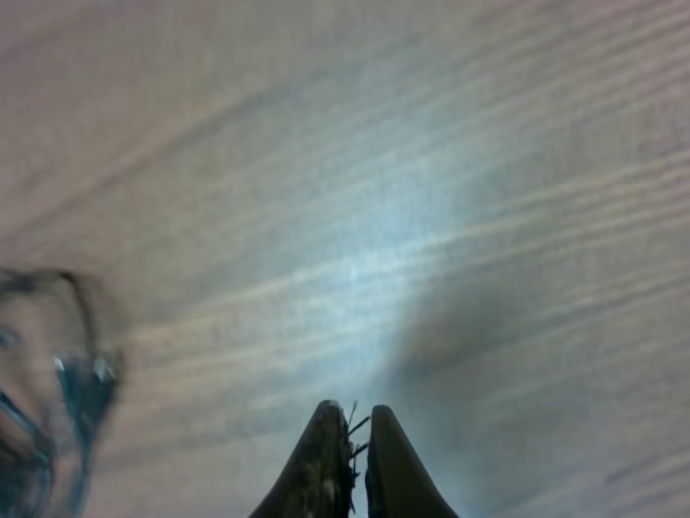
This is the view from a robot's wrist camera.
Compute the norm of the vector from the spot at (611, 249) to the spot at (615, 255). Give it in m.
0.004 metres
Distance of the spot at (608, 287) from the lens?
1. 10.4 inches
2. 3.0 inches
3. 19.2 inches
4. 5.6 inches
1
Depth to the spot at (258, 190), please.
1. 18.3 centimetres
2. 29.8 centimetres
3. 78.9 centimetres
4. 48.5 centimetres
2
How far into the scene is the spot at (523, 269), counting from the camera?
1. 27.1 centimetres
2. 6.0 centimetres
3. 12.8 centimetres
1
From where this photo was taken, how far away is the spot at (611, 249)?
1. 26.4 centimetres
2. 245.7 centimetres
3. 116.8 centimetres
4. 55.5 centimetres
1
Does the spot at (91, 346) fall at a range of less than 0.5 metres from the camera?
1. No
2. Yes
2
